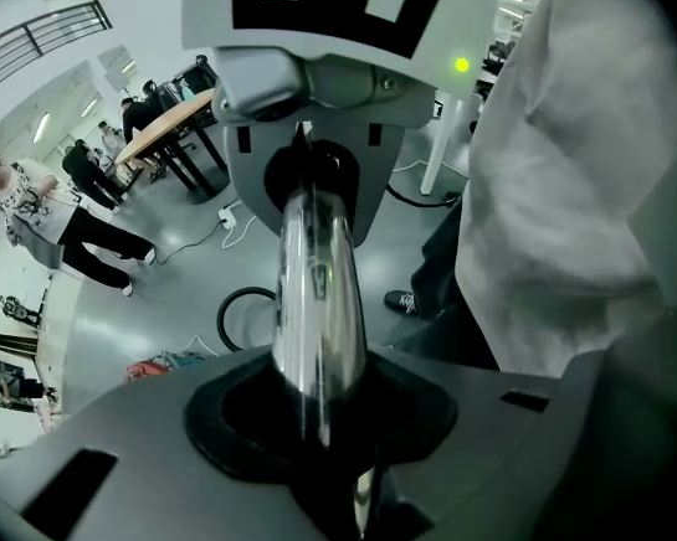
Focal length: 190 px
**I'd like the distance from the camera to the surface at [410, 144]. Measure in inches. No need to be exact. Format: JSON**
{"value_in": 56}

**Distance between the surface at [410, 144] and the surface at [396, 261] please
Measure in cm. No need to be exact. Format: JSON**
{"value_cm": 119}

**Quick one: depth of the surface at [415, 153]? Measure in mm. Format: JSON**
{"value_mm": 1379}

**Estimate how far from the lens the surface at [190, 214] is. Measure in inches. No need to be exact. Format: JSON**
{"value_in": 53}

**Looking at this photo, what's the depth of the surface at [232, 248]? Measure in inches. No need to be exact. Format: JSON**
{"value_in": 45}

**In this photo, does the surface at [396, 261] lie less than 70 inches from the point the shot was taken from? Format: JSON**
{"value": true}

